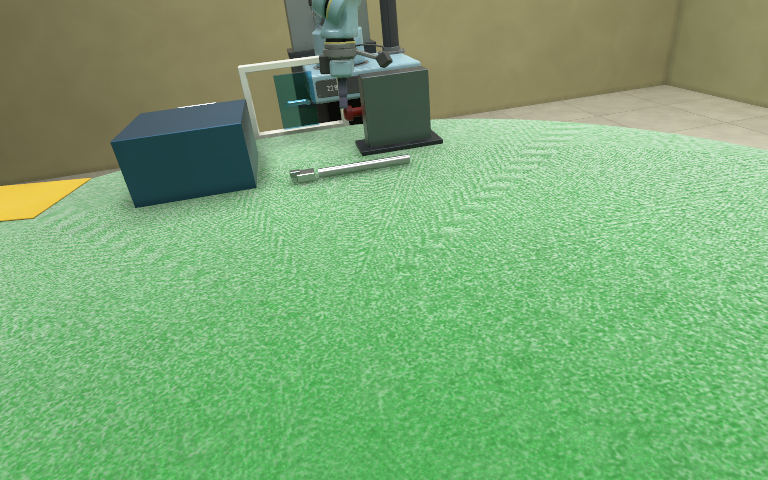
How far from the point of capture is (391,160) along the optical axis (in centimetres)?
91.9

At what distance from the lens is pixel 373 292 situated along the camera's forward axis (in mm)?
558

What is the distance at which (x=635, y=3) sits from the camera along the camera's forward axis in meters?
4.04

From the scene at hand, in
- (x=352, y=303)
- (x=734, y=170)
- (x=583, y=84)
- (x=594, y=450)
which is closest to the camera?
(x=594, y=450)

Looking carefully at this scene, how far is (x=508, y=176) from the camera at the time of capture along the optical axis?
83.0 cm

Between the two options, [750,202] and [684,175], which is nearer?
[750,202]

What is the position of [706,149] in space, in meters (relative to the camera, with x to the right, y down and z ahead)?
(0.585, -0.164, 0.854)

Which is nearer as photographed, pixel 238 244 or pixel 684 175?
pixel 238 244

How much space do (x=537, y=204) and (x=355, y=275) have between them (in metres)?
0.32

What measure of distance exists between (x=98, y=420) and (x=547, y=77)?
4418 mm

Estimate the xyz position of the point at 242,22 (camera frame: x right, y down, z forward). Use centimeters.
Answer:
(-104.1, -160.1, 346.8)

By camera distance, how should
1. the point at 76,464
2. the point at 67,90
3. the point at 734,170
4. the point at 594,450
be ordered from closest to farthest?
the point at 594,450 → the point at 76,464 → the point at 734,170 → the point at 67,90

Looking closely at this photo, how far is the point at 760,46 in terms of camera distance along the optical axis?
3.51 meters

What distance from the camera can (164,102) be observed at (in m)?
3.60

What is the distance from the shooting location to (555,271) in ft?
1.84

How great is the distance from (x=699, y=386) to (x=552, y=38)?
423.4 centimetres

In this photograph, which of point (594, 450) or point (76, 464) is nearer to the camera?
point (594, 450)

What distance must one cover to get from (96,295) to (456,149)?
693 mm

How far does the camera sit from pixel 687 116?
355.2 cm

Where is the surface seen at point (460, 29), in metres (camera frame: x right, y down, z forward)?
(0.621, -1.709, 3.825)

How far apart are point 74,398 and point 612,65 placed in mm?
4796

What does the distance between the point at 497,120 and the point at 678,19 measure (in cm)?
417.6

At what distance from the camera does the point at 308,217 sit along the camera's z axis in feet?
2.49
